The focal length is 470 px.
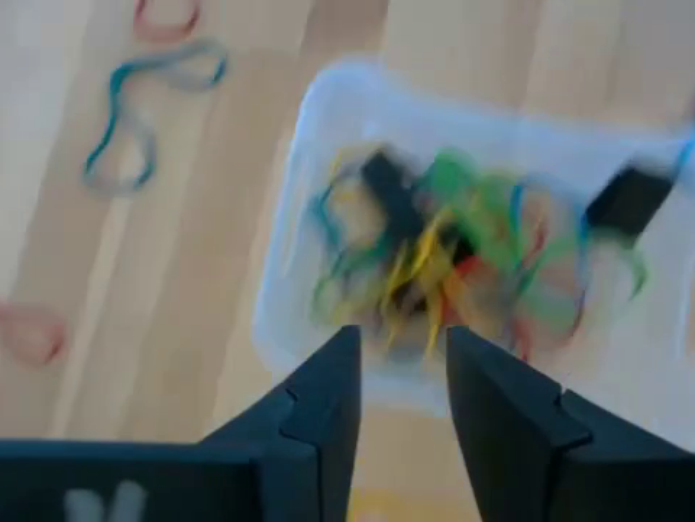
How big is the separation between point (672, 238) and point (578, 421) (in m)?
0.263

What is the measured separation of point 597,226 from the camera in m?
0.247

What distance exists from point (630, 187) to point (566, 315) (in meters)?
0.078

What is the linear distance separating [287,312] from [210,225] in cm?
7.1

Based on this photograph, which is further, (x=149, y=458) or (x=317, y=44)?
(x=317, y=44)

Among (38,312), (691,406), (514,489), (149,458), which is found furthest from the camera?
(38,312)

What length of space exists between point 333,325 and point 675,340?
196mm

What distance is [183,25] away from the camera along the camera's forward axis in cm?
29.7

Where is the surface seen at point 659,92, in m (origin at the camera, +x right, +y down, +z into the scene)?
(0.187, -0.101, 0.280)

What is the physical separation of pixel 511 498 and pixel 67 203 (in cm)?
30.4

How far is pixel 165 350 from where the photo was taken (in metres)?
0.278

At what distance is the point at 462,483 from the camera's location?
0.862ft

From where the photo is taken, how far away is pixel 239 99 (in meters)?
0.291

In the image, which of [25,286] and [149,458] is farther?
[25,286]

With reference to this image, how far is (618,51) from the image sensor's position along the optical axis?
28.3 cm

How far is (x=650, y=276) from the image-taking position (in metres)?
0.269

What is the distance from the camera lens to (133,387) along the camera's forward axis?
0.276 metres

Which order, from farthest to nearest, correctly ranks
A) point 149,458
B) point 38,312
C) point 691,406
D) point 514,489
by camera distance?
1. point 38,312
2. point 691,406
3. point 514,489
4. point 149,458

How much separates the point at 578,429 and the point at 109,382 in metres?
0.281

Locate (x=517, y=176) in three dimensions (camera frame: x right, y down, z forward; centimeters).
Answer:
(10.1, -5.0, 27.8)

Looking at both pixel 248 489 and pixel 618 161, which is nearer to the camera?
pixel 248 489

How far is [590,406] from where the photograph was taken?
2.66 inches

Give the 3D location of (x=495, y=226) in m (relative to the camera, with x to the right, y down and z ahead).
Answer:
(0.081, -0.019, 0.258)
